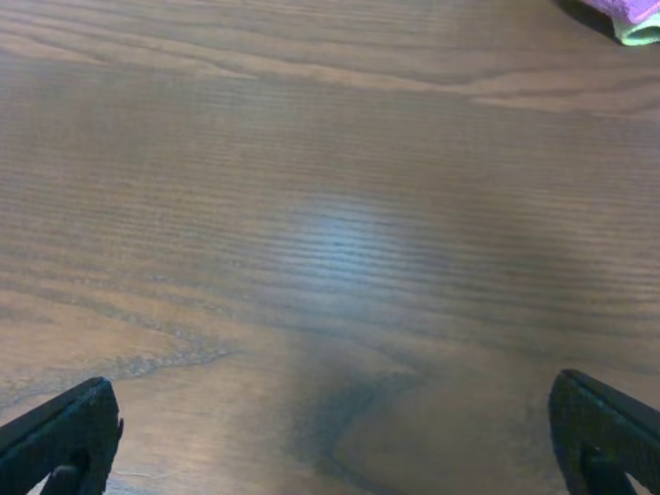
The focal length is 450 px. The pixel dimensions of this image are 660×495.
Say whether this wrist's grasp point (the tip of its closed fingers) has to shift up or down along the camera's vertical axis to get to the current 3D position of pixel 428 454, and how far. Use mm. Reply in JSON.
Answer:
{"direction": "down", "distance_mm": 47}

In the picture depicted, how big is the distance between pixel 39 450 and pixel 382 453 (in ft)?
0.43

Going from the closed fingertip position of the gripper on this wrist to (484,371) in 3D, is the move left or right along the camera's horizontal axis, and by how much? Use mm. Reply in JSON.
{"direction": "right", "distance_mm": 68}

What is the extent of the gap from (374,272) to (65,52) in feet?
0.85

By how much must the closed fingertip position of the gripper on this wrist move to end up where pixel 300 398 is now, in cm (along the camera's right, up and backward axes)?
(-1.1, -2.8, -9.0)

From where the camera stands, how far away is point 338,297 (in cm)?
20.9

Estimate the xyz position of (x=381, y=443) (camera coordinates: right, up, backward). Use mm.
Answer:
(20, -78, -177)

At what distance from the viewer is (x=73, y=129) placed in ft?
0.86

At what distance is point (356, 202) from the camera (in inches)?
9.37

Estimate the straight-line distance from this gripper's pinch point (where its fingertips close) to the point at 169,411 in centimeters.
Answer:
11.2

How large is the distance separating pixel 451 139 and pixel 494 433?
0.532 ft

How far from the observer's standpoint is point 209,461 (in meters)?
0.17

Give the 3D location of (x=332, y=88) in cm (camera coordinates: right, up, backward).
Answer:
(0.1, 10.1, -28.4)

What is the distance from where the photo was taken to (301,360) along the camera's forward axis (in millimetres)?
193

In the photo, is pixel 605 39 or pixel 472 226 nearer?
pixel 472 226

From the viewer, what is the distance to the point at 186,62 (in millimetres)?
294

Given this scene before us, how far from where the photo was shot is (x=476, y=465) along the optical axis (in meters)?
0.17

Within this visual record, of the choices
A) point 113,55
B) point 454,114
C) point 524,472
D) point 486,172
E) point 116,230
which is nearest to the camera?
point 524,472

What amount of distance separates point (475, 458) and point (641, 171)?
193 mm

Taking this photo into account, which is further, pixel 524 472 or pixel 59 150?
pixel 59 150

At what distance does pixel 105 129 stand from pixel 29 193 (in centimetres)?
5.5

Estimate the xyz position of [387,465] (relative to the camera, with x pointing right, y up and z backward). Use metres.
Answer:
(0.022, -0.085, -0.173)

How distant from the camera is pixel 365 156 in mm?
256

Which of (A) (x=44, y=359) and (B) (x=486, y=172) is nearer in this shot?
(A) (x=44, y=359)

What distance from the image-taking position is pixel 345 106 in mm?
276

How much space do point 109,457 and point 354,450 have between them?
4.15 inches

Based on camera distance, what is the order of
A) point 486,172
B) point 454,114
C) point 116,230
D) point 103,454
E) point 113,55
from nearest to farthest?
point 103,454
point 116,230
point 486,172
point 454,114
point 113,55
